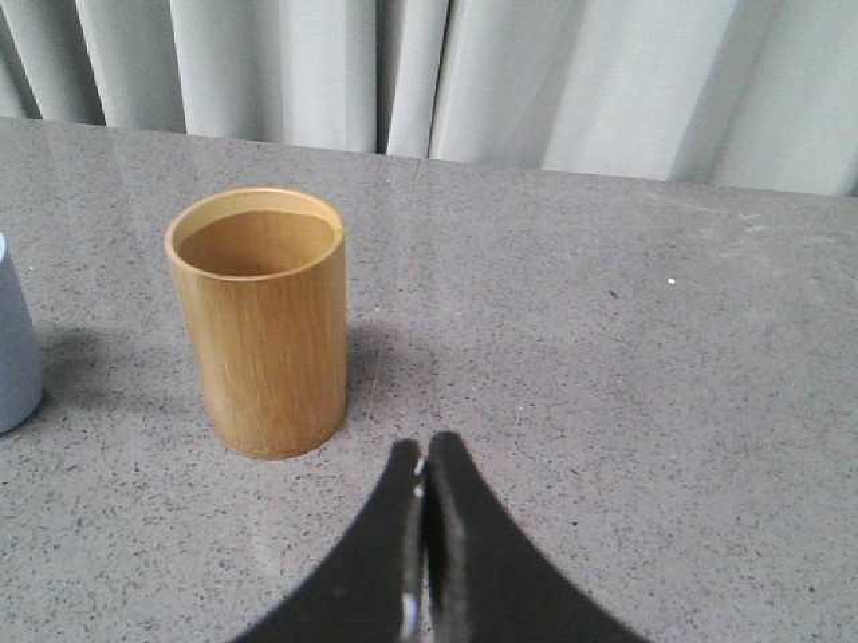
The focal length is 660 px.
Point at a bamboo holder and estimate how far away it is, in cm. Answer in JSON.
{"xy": [258, 253], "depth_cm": 35.9}
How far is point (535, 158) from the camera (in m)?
0.682
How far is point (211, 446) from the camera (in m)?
0.371
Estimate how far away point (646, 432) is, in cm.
40.0
